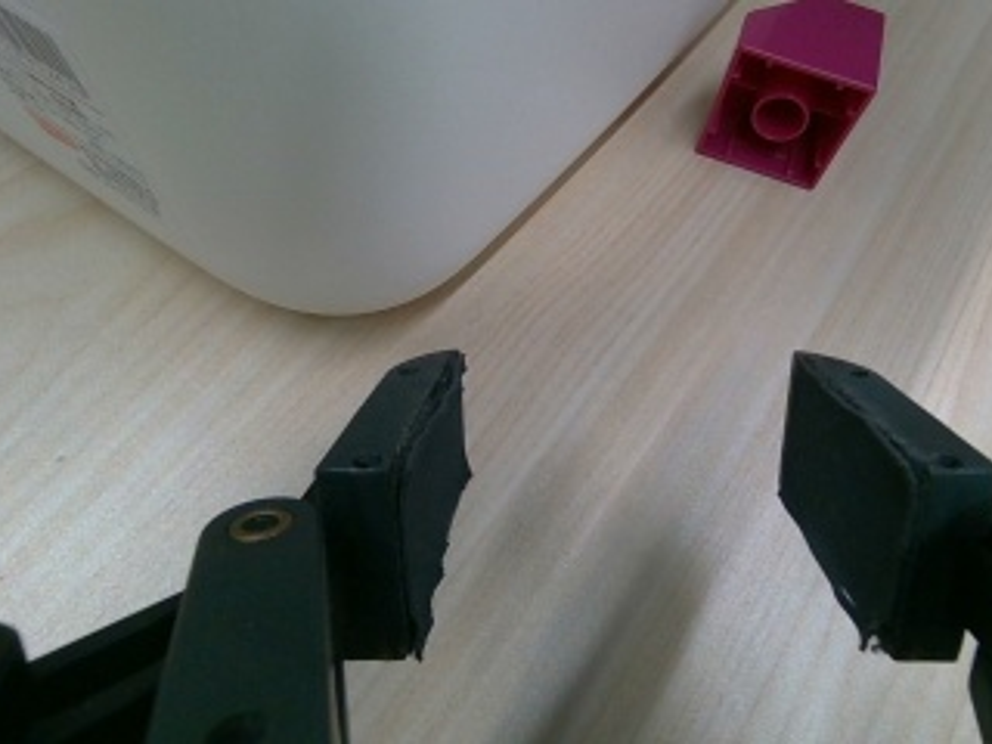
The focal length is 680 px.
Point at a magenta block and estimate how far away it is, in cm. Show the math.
Location: (795, 94)
Edge pixels: (733, 61), (863, 110)
Size in the image = sqrt((863 - 733)^2 + (110 - 61)^2) = 139 px
True size ≈ 3.1 cm
Depth = focal length * true size / size in the image = 680 * 3.1 / 139 = 15.2 cm
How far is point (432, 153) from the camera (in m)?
0.100
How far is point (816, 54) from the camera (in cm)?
14.6
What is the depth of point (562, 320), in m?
0.144
